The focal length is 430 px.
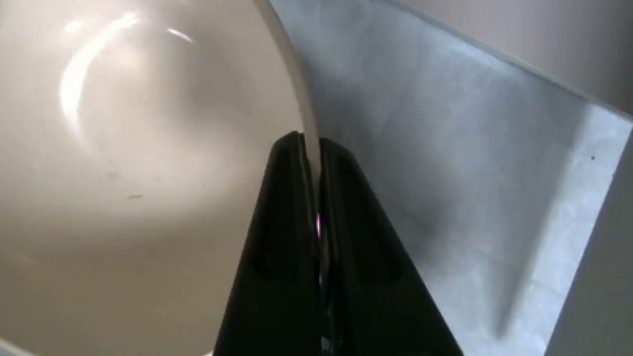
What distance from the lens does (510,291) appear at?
68.6 centimetres

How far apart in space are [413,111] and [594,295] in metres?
0.32

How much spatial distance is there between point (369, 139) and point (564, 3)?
29.6 centimetres

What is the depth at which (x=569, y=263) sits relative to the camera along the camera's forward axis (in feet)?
2.22

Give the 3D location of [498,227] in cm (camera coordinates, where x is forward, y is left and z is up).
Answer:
(67.5, -27.2, -7.4)

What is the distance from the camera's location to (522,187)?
665 mm

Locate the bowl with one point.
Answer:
[86, 152]

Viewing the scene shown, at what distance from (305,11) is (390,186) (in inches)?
11.76

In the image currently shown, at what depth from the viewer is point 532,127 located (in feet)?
2.14

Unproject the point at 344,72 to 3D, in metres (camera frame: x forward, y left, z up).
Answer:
(0.657, -0.041, 0.161)

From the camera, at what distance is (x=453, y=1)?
0.52 metres

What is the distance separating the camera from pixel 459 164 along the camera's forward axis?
666 mm

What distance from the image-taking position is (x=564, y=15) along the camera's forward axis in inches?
20.49

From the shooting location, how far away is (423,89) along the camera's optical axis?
0.65 m

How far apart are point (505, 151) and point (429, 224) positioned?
15.5cm

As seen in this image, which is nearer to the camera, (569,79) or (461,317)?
(569,79)

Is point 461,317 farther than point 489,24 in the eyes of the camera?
Yes
